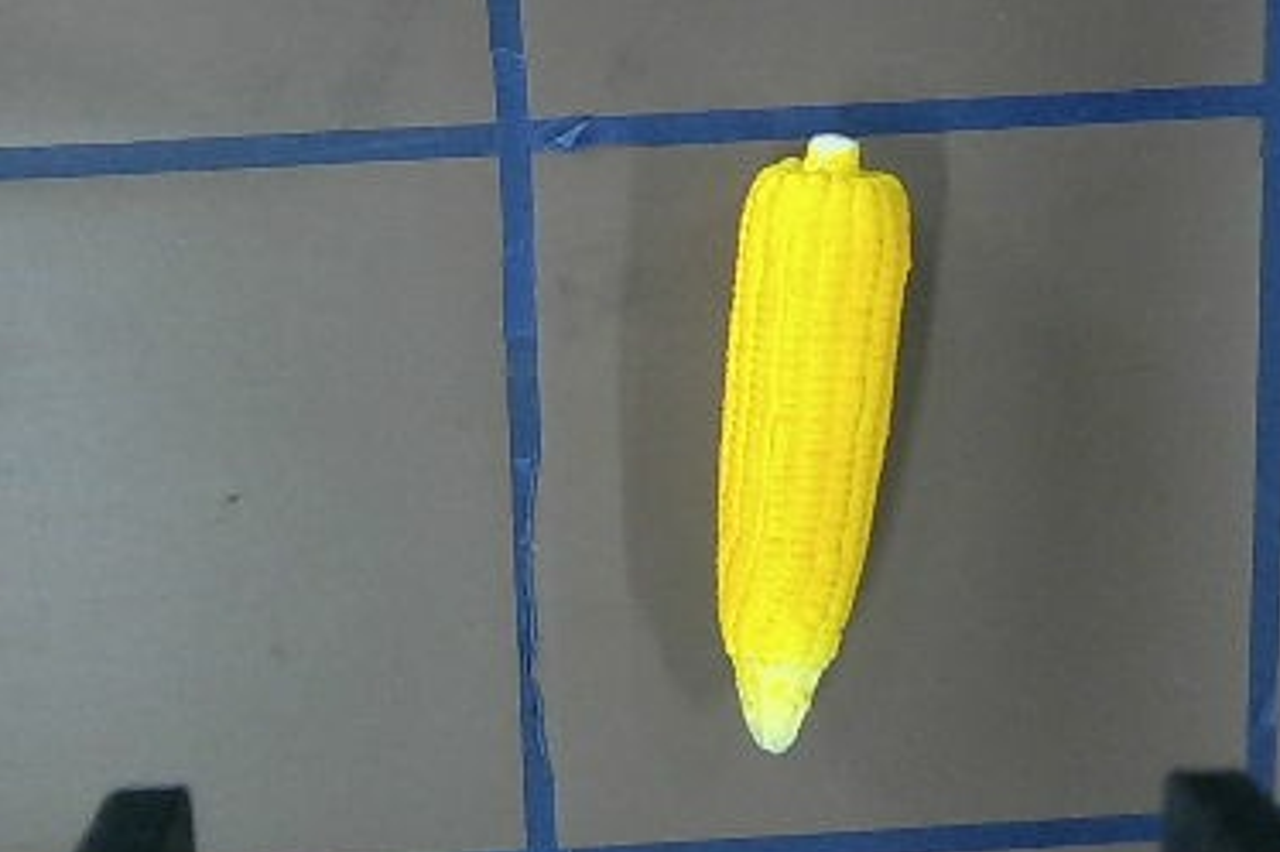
Q1. Determine whether the corn is narrower than 0.83 inches. (Y/N)
A1. N

Q2. What does the corn measure lengthwise?
A2. ~7.5 inches

